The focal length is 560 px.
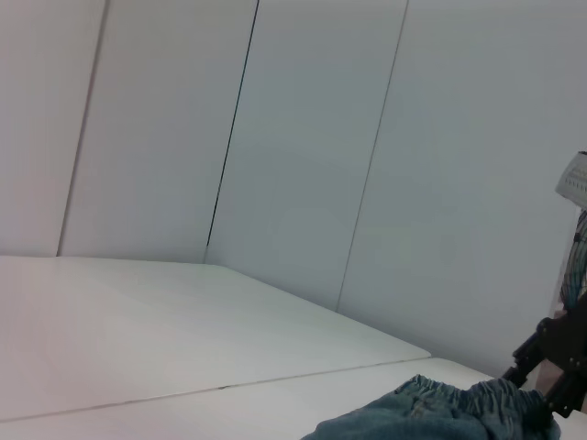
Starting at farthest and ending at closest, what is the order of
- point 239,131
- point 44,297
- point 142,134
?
point 239,131, point 142,134, point 44,297

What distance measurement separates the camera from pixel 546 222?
0.897 m

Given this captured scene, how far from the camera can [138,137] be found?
3.647 ft

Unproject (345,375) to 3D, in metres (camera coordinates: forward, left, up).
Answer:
(0.721, -0.075, -0.196)

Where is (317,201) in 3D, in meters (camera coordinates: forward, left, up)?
(1.181, -0.065, 0.046)

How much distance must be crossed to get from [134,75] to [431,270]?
0.667 m

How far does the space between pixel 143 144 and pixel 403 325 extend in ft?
2.027

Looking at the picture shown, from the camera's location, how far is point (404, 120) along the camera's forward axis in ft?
3.510

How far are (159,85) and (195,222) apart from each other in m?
0.325

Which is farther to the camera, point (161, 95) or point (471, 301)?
point (161, 95)

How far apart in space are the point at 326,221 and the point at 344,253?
80mm

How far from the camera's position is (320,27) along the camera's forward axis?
119.1 centimetres

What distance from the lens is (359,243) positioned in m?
1.111

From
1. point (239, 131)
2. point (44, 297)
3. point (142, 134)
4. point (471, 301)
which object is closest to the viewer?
point (44, 297)

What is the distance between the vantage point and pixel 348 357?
0.808 meters

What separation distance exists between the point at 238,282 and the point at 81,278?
1.159 feet

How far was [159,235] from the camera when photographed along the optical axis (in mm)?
1214

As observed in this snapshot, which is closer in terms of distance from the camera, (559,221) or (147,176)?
(559,221)

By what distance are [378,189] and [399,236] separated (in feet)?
0.344

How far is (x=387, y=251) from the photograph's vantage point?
107.2 centimetres

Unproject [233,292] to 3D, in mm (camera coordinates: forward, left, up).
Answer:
(1064, 103, -133)

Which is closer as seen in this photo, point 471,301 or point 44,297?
point 44,297

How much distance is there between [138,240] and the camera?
1.175m
